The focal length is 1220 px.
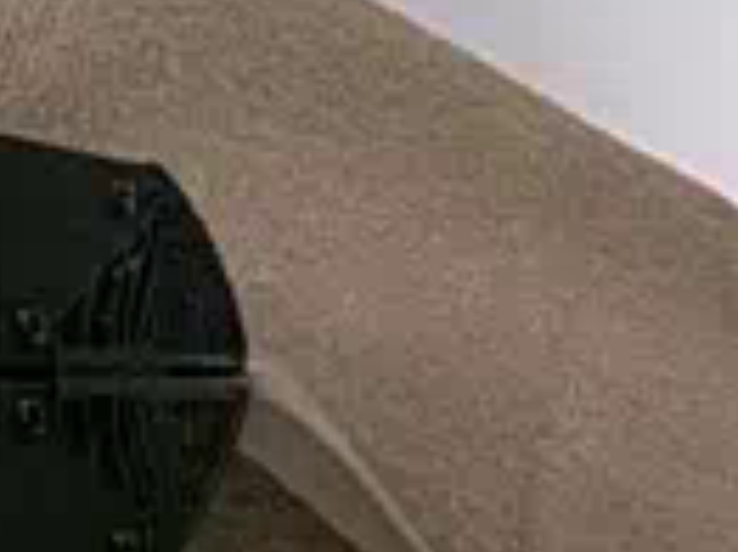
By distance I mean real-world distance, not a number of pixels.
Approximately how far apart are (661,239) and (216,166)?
11.9 cm

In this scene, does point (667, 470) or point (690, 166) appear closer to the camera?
point (667, 470)

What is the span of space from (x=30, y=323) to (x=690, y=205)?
20.5 cm

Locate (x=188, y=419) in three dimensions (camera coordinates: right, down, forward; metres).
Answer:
(-0.025, 0.021, 0.188)

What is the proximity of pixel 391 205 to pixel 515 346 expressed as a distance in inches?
1.74

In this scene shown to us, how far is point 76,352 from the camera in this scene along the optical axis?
0.172 metres

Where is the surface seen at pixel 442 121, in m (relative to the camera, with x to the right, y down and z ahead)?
(0.019, -0.038, 0.309)

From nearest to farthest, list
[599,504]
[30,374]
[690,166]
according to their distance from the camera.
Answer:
[30,374]
[599,504]
[690,166]

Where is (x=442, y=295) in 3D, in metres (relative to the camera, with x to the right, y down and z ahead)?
(0.018, 0.005, 0.292)

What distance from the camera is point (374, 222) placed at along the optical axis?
0.291 metres

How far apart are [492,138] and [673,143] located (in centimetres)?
6.1

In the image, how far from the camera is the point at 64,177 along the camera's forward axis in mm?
174

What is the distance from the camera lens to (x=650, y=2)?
14.14 inches

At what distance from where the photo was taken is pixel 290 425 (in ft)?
0.802

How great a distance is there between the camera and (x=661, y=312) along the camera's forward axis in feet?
1.038

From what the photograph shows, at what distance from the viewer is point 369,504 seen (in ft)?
0.818

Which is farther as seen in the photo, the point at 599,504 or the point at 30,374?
the point at 599,504

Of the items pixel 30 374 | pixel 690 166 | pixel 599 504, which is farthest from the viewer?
pixel 690 166

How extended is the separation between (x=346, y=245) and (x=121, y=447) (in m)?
0.117

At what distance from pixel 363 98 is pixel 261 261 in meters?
0.051

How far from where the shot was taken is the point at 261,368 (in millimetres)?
265

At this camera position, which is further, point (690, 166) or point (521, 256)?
point (690, 166)

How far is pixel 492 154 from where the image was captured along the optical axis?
0.313 m
